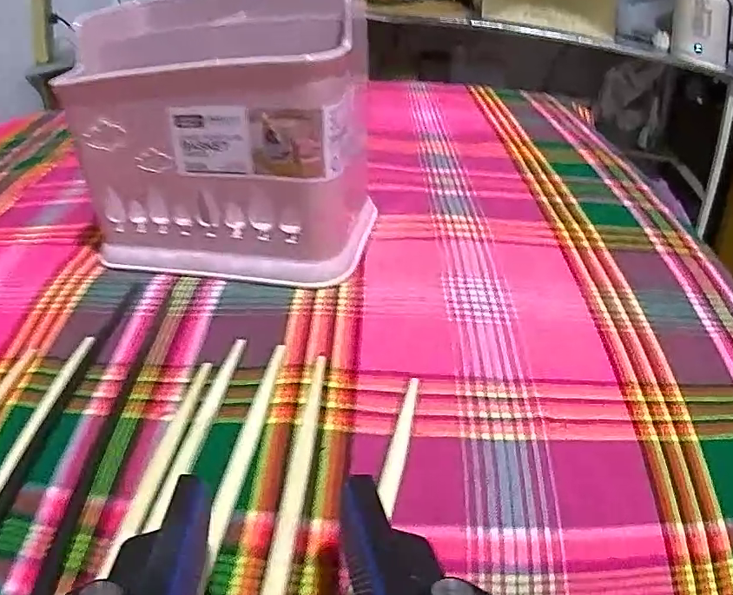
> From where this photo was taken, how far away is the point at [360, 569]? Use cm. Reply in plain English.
That's 9.3cm.
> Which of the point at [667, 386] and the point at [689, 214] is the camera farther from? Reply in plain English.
The point at [689, 214], it's more distant.
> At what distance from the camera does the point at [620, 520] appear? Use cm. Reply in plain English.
Estimated at 15.4cm.
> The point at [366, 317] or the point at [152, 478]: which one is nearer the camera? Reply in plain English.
The closer one is the point at [152, 478].
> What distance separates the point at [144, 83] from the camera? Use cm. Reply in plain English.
Its depth is about 20.6cm.
